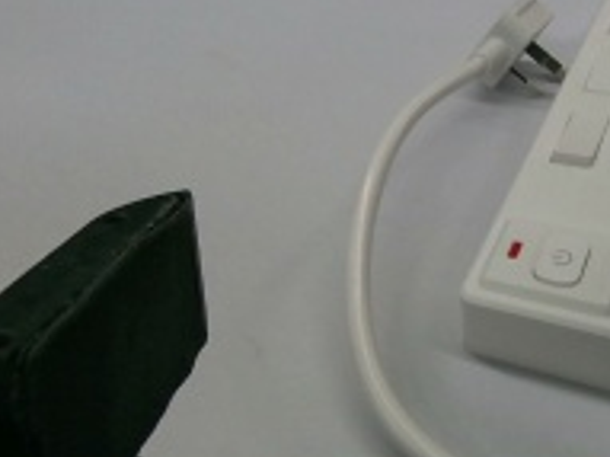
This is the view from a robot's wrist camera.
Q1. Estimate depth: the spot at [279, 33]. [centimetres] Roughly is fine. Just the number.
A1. 38

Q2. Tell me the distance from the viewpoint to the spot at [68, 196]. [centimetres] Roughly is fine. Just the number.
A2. 31

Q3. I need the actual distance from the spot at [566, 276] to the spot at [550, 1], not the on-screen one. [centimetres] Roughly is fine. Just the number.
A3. 22

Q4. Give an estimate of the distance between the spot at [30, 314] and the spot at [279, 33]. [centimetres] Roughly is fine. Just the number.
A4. 33

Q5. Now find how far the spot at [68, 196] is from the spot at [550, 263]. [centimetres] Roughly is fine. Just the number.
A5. 21

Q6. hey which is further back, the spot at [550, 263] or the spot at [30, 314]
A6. spot at [550, 263]

